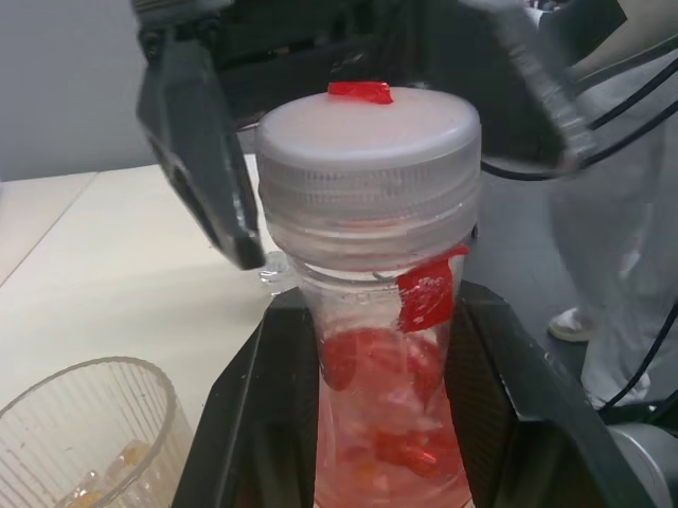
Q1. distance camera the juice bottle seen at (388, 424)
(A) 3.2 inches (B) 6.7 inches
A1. A

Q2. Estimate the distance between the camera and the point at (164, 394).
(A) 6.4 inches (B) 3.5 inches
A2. A

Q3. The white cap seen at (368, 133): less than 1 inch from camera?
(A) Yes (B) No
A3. B

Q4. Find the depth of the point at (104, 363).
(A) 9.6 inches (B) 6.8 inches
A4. B

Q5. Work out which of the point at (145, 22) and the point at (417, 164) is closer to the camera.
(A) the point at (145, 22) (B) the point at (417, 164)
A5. B

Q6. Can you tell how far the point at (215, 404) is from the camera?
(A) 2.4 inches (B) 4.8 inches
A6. A

